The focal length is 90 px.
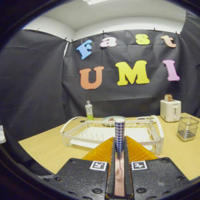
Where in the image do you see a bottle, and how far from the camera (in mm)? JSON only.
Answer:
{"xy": [89, 110], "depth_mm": 714}

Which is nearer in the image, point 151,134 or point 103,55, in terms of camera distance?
point 151,134

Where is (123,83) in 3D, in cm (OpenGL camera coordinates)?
(24.3, 19.9, -91.2)

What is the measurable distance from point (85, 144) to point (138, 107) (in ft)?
2.325

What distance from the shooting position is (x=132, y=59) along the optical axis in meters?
0.874

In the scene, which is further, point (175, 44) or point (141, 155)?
point (175, 44)

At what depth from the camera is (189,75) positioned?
60.2 cm

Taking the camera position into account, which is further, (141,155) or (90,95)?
(90,95)

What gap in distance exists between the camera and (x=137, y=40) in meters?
0.844

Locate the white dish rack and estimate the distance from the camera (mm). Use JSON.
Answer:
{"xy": [112, 133], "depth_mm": 445}

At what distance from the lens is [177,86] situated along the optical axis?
0.694m

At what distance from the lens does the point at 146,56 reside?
32.25 inches

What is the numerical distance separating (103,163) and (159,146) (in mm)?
252

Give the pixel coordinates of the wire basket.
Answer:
[187,128]

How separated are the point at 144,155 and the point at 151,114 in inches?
34.57

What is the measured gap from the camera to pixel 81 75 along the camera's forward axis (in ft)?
3.440

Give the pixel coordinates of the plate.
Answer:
[113, 118]

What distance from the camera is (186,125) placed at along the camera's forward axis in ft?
0.694

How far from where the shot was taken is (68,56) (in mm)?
1065

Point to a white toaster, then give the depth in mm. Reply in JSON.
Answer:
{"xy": [170, 110], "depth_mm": 467}

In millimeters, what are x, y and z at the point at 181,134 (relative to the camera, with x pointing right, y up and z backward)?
(345, -182, -241)

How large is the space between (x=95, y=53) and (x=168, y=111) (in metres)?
1.084
